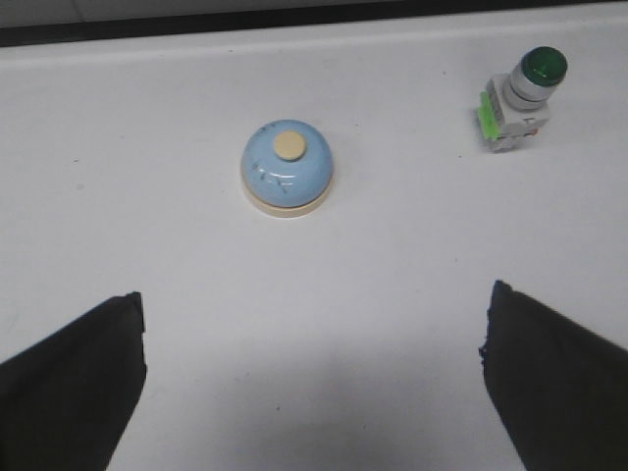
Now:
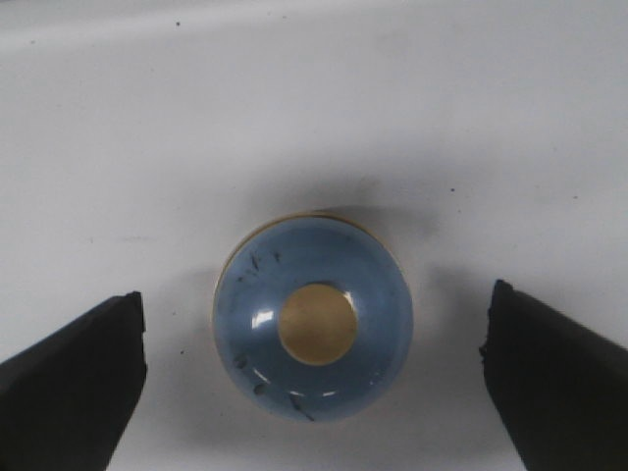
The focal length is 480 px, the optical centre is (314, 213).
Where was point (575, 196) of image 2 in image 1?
[416, 129]
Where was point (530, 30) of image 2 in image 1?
[394, 59]
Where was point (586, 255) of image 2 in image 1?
[421, 154]
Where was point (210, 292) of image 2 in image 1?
[237, 165]
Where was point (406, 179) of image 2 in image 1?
[335, 119]
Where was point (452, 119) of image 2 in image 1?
[357, 94]
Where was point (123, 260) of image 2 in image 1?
[194, 150]
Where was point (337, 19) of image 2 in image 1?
[303, 51]
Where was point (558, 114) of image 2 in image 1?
[407, 94]
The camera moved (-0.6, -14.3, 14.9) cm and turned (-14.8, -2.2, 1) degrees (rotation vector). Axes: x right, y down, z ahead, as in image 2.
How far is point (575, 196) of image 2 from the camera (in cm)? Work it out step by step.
Match in image 1: (416, 129)
Lens distortion: small
Without the rotation = (416, 129) rotated by (14.8, 2.2, -1) degrees = (442, -12)
Disparity in y = -12 - 196 = -208 px
Pixels from centre = -12 - 213 = -225 px
Depth = (focal length * move down - pixels from centre * move ahead) / disparity = (480 * (-14.3) - (-225) * 14.9) / (-208) = (-6864 - (-3352.5)) / (-208) = -3511.5 / (-208) = 16.9 cm
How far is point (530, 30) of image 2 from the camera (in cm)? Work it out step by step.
Match in image 1: (394, 59)
Lens distortion: small
Without the rotation = (394, 59) rotated by (14.8, 2.2, -1) degrees = (421, -98)
Disparity in y = -98 - 30 = -128 px
Pixels from centre = -98 - 213 = -311 px
Depth = (focal length * move down - pixels from centre * move ahead) / disparity = (480 * (-14.3) - (-311) * 14.9) / (-128) = (-6864 - (-4633.9)) / (-128) = -2230.1 / (-128) = 17.4 cm
